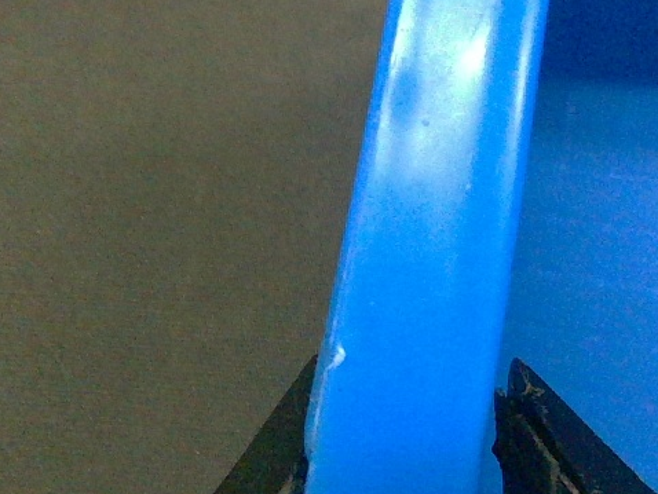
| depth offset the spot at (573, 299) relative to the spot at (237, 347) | -77 millimeters |
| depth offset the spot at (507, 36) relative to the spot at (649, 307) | -127 millimeters |
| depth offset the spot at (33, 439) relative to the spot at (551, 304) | 67 millimeters |
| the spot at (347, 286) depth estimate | 66 millimeters |
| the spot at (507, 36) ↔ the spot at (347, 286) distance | 38 millimeters |
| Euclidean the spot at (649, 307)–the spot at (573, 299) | 28 millimeters |
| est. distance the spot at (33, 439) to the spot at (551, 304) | 236 millimeters |
